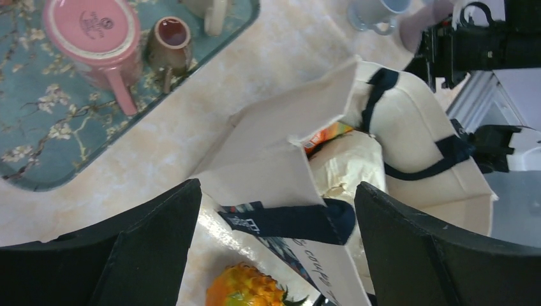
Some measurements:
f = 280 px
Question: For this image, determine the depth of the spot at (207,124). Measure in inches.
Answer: 17.4 in

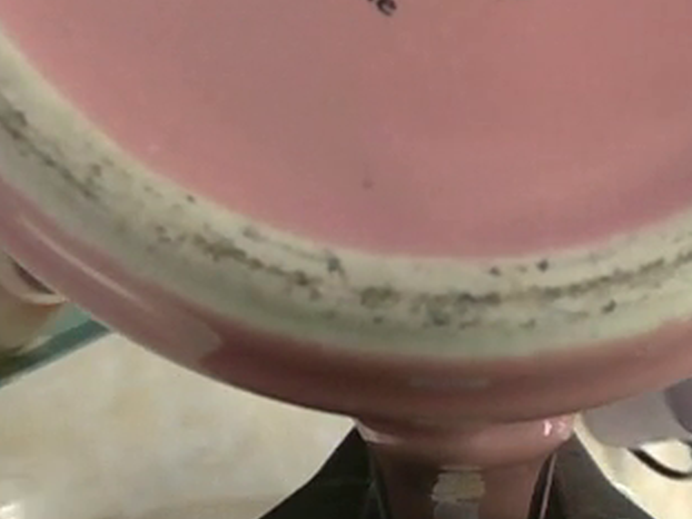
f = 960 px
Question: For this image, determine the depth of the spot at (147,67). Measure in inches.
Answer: 3.2 in

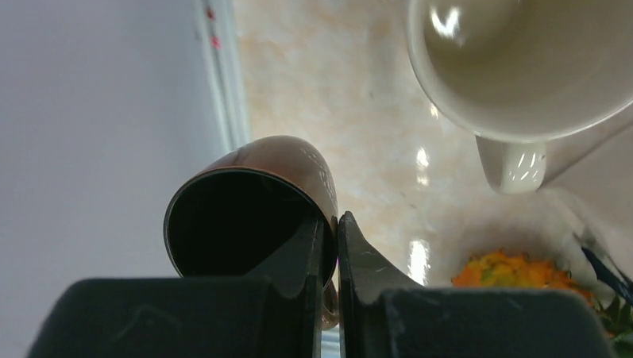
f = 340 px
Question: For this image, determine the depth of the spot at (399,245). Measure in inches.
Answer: 13.2 in

